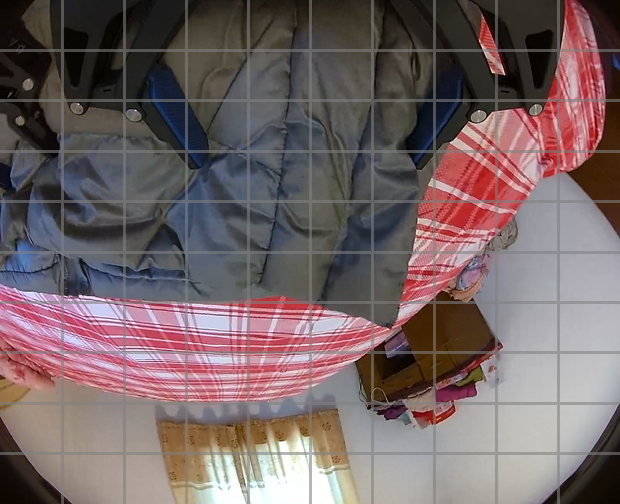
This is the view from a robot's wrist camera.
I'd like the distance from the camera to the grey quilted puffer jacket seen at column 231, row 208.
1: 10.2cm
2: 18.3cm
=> 1: 10.2cm
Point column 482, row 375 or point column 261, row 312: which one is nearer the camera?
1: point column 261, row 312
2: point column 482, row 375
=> 1: point column 261, row 312
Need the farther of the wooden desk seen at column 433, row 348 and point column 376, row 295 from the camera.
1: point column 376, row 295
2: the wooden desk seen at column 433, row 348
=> 2: the wooden desk seen at column 433, row 348
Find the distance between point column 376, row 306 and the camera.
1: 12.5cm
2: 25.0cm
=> 1: 12.5cm
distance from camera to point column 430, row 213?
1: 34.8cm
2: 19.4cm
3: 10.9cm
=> 2: 19.4cm
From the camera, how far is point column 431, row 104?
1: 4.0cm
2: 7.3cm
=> 2: 7.3cm
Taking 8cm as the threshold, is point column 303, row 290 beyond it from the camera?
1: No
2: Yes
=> 2: Yes
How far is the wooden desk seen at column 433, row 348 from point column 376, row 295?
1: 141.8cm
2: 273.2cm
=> 1: 141.8cm
